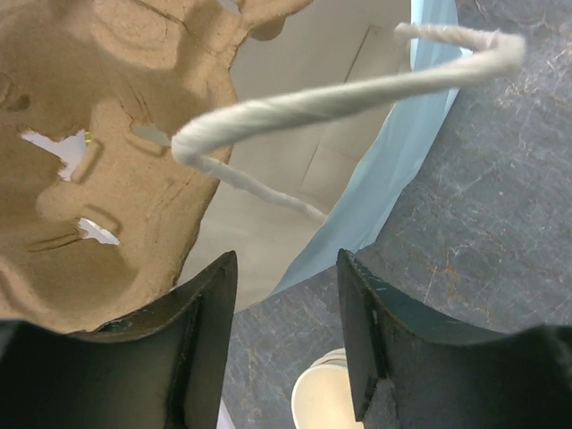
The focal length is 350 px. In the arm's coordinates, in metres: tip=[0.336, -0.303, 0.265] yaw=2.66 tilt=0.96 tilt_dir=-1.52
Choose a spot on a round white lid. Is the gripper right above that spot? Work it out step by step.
Round white lid: pixel (322, 399)
Where the gripper would land: (438, 214)
Offset right in the image ≈ -0.067 m
Offset up in the image ≈ -0.163 m
Image right, in the arm's axes = (cos(yaw), sin(yaw)) = (cos(2.66), sin(2.66)) = (-0.886, 0.463)
Image up, in the arm's axes = (-sin(yaw), cos(yaw)) = (-0.463, -0.886)
Move = offset right × image right + offset up × image up = -0.067 × (-0.886, 0.463) + (-0.163) × (-0.463, -0.886) = (0.135, 0.113) m
Goal = tip + move = (0.336, -0.303) + (0.135, 0.113) = (0.471, -0.190) m
Length of the move = √(0.135² + 0.113²) = 0.176 m
Lined up (within 0.02 m)? 0.176 ≥ 0.02, so no
